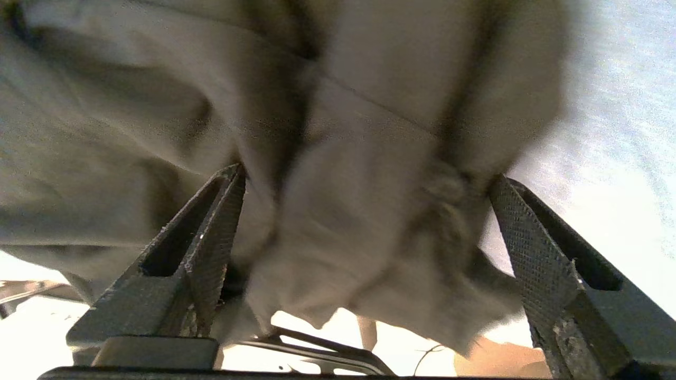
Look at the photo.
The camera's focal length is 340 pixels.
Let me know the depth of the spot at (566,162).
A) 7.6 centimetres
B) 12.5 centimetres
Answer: B)
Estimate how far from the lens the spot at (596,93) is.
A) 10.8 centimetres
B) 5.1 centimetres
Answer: A)
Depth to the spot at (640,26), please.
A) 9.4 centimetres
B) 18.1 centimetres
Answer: A)
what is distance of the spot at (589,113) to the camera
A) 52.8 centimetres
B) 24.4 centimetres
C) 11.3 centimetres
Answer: C)
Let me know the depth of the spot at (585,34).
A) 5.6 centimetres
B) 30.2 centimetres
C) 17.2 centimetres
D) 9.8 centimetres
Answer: D)
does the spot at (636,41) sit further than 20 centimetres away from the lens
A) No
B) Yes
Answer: A)
